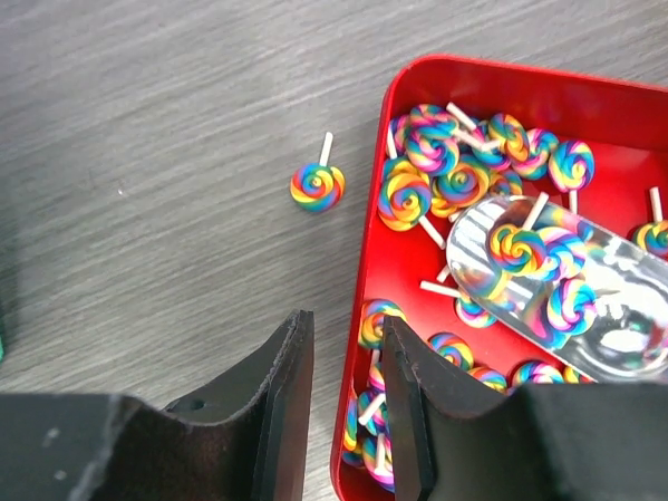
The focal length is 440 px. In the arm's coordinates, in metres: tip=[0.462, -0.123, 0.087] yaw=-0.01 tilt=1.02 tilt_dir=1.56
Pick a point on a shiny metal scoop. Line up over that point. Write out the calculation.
Shiny metal scoop: pixel (650, 331)
Going straight down, the gripper lands at: (348, 325)
Offset right in the picture ≈ 0.131 m
Offset up in the picture ≈ -0.004 m
Picture right, in the arm's axes = (cos(yaw), sin(yaw)) = (cos(-0.01), sin(-0.01)) = (1.000, -0.010)
Picture up, in the arm's axes = (-sin(yaw), cos(yaw)) = (0.010, 1.000)
Move = offset right × picture right + offset up × picture up = 0.131 × (1.000, -0.010) + (-0.004) × (0.010, 1.000) = (0.131, -0.005) m
Target = tip + move = (0.462, -0.123) + (0.131, -0.005) = (0.593, -0.128) m
Distance to move = √(0.131² + (-0.005)²) = 0.131 m
Already lined up (within 0.02 m)? 0.131 ≥ 0.02, so no
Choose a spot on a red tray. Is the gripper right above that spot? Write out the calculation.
Red tray: pixel (648, 134)
Going straight down, the gripper lands at: (348, 325)
Offset right in the picture ≈ 0.145 m
Offset up in the picture ≈ 0.091 m
Picture right, in the arm's axes = (cos(yaw), sin(yaw)) = (cos(-0.01), sin(-0.01)) = (1.000, -0.010)
Picture up, in the arm's axes = (-sin(yaw), cos(yaw)) = (0.010, 1.000)
Move = offset right × picture right + offset up × picture up = 0.145 × (1.000, -0.010) + 0.091 × (0.010, 1.000) = (0.146, 0.090) m
Target = tip + move = (0.462, -0.123) + (0.146, 0.090) = (0.608, -0.033) m
Distance to move = √(0.146² + 0.090²) = 0.172 m
Lined up (within 0.02 m)? 0.172 ≥ 0.02, so no
